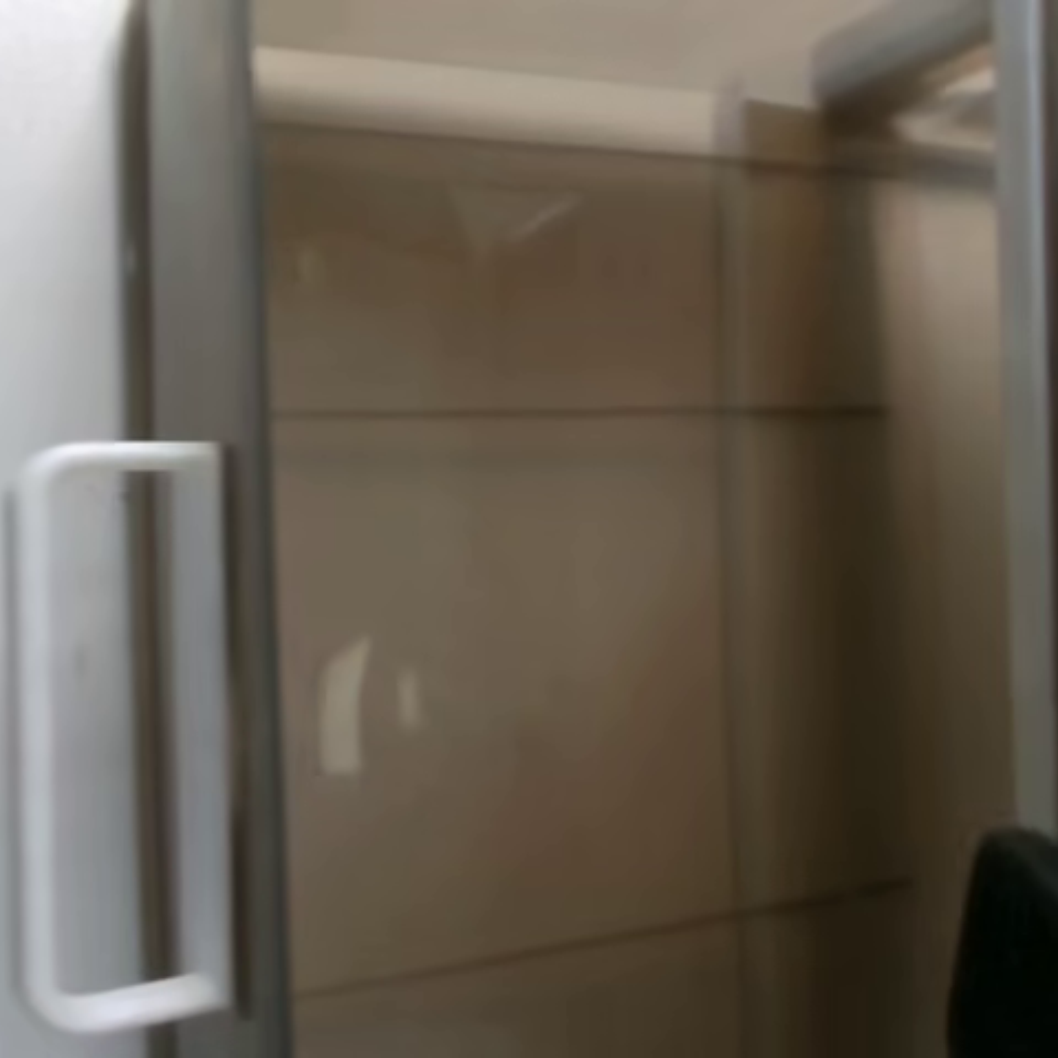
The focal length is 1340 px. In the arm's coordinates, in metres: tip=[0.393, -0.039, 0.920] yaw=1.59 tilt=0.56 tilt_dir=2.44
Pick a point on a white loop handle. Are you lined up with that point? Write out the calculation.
White loop handle: at (203, 986)
Going straight down, the gripper lands at: (52, 682)
Error right in the image ≈ 0.016 m
Error up in the image ≈ -0.049 m
Image right, in the arm's axes = (cos(yaw), sin(yaw)) = (cos(1.59), sin(1.59)) = (-0.019, 1.000)
Image up, in the arm's axes = (-sin(yaw), cos(yaw)) = (-1.000, -0.019)
Move = error right * image right + error up * image up = 0.016 * (-0.019, 1.000) + (-0.049) * (-1.000, -0.019) = (0.049, 0.017) m
Goal = tip + move = (0.393, -0.039) + (0.049, 0.017) = (0.442, -0.022) m
Length of the move = sqrt(0.049^2 + 0.017^2) = 0.052 m
Lined up (within 0.02 m)? 0.052 >= 0.02, so no
